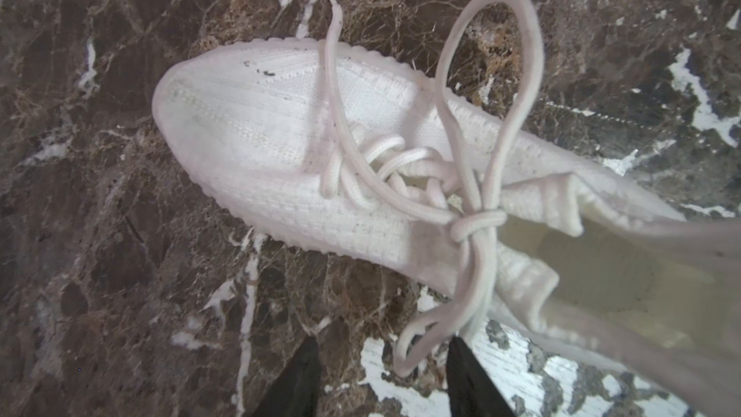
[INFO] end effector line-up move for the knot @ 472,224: right: 3 centimeters, up: 4 centimeters
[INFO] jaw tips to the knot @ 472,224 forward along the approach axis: 1 centimeter
